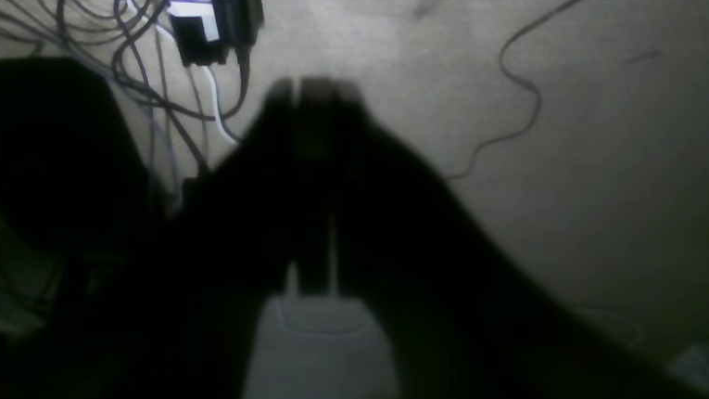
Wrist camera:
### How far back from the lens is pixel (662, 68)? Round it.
79 cm

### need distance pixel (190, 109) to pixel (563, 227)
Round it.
75 cm

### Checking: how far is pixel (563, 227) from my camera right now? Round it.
105 cm

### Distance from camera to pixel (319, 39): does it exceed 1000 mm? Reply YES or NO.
NO

